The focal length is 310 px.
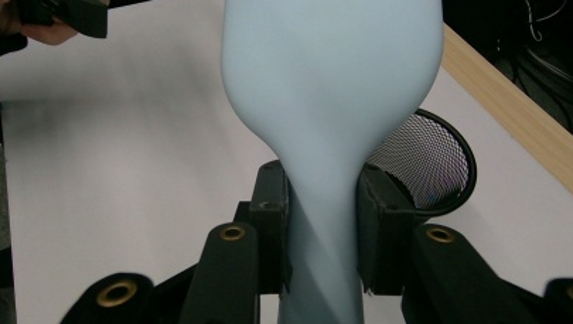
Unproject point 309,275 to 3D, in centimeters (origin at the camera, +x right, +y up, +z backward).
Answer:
(0.6, -3.2, -8.7)

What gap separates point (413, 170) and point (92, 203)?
297mm

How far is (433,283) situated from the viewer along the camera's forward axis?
0.06m

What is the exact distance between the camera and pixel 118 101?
1.131ft

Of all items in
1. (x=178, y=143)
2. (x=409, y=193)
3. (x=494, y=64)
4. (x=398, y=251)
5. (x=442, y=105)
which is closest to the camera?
(x=398, y=251)

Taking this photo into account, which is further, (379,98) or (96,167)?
(96,167)

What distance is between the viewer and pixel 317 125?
0.262 feet

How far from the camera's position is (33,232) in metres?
0.27

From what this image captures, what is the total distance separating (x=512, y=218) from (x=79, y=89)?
0.48 meters

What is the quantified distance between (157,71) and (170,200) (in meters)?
0.17

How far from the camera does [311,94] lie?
0.08m

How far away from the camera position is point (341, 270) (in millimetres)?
87

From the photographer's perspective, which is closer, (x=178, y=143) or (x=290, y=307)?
(x=290, y=307)

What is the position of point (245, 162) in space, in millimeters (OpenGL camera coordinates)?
(-42, 0, -317)

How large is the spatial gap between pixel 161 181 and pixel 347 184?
255 mm

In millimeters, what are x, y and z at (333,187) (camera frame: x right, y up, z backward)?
(13, -7, -86)

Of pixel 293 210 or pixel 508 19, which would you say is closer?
pixel 293 210

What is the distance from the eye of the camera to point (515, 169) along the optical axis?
0.33 meters

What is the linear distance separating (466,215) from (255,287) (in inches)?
12.11

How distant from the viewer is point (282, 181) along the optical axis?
0.09 m

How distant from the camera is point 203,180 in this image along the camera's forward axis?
0.996 feet

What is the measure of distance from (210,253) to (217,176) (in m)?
0.25

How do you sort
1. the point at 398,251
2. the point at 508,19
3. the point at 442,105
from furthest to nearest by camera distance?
the point at 508,19 → the point at 442,105 → the point at 398,251
